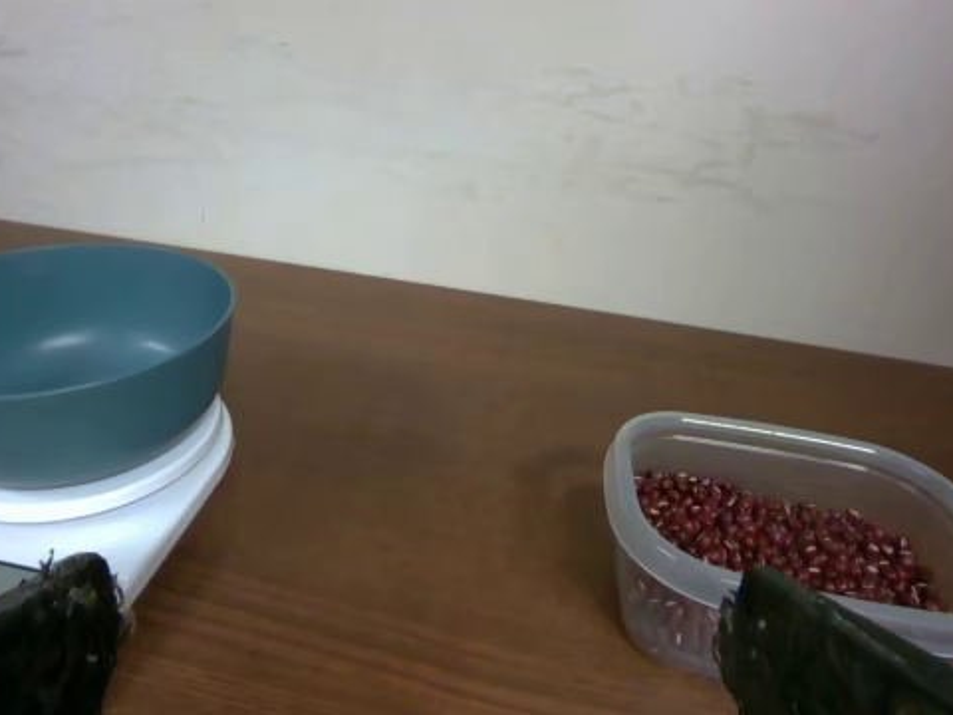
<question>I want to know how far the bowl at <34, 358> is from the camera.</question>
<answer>371 millimeters</answer>
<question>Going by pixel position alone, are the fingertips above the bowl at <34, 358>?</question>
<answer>No</answer>
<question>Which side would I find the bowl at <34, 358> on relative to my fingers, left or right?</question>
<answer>Left</answer>
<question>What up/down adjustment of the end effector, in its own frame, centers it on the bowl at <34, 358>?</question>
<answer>84 millimeters down</answer>
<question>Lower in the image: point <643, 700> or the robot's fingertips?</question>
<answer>Point <643, 700></answer>
